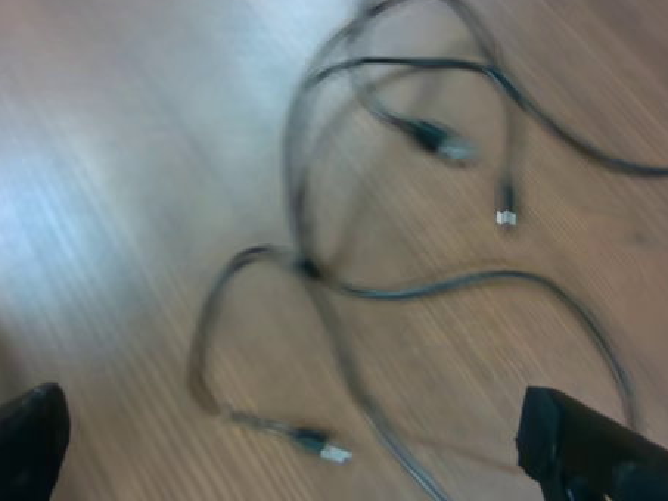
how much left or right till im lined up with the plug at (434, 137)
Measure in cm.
Right: 7.4 cm.
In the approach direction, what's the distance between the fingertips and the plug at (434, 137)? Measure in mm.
197 mm.
